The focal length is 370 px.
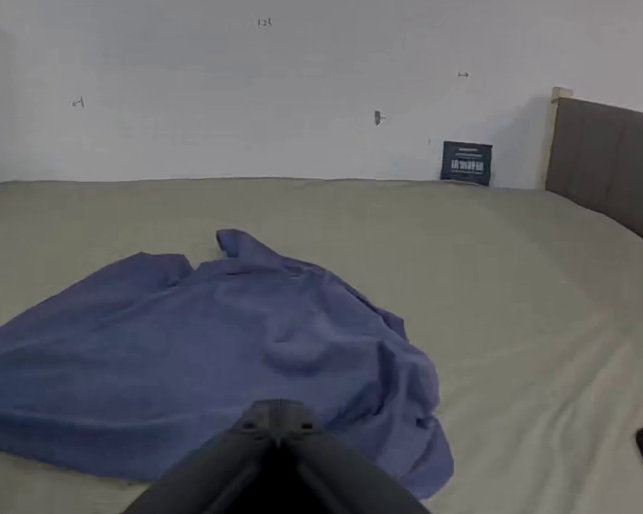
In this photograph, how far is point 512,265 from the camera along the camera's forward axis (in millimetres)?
577

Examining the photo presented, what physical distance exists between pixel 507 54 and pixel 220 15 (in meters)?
0.902

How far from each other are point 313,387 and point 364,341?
74mm

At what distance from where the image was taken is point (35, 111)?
0.967 m

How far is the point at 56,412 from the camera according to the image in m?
0.257

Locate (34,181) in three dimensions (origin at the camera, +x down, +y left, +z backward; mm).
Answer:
(-265, 1017, -1025)

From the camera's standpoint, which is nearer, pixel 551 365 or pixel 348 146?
pixel 551 365

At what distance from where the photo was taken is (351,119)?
41.97 inches

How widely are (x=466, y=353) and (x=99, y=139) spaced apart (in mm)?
1217

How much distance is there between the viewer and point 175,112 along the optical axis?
3.354 feet

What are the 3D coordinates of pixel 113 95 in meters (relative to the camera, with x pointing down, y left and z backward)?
(-0.519, 0.660, -0.980)

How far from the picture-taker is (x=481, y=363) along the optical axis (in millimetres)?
381

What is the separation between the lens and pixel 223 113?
103.4 centimetres

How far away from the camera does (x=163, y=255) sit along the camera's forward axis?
1.738 feet

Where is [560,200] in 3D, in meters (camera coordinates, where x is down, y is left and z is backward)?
(-0.150, -0.680, -0.905)

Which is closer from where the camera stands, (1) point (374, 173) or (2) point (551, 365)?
(2) point (551, 365)

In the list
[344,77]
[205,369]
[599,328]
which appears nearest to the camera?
[205,369]

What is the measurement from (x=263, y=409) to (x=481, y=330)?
1.299 feet

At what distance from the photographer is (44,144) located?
3.362ft

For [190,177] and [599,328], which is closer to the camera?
[599,328]

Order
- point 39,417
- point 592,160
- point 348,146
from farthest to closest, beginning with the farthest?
1. point 348,146
2. point 592,160
3. point 39,417

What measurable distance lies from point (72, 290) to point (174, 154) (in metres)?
0.753

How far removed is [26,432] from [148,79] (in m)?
1.060
